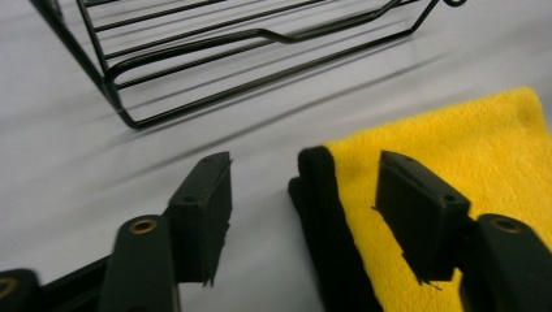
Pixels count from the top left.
nearer the camera, the surface at (337,121) or the surface at (389,267) ... surface at (389,267)
nearer the camera, the surface at (504,144) or the surface at (33,263) ... surface at (33,263)
lens-to-surface at (464,157) distance (mm) ... 145
measured distance the surface at (33,263) to the surface at (389,267) (mm) ... 146
the surface at (300,121) depth from viewpoint (mm) ... 160
dist the surface at (464,157) to the surface at (337,121) (mm) ... 67
